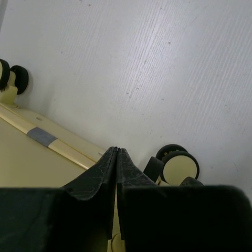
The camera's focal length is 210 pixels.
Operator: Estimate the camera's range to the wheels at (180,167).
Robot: 279 millimeters
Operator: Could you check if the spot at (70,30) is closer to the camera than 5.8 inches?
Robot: no
